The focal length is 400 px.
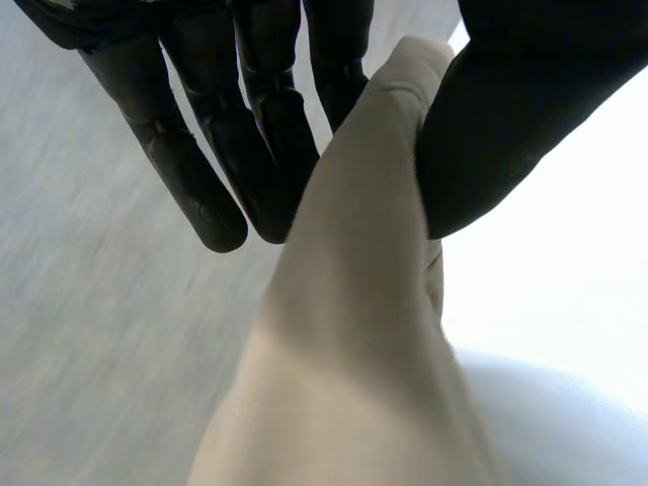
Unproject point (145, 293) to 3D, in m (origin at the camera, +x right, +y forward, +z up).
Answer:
(-0.229, 0.504, -0.060)

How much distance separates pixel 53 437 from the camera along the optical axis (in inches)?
17.60

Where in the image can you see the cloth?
(354, 334)

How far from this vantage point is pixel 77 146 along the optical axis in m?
0.477

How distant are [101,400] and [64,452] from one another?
2.49 inches

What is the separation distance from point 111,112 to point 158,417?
390mm

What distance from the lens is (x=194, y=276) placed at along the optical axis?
21.04 inches

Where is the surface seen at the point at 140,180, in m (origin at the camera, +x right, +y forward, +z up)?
(-0.238, 0.509, 0.085)

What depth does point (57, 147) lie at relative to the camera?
46.7 cm

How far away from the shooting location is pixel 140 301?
0.501 meters

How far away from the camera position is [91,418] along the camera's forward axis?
1.531 feet

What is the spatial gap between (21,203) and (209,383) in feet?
1.027

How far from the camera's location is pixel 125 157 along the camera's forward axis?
19.77 inches

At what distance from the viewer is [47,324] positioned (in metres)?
0.453

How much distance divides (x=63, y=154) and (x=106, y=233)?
0.105 meters
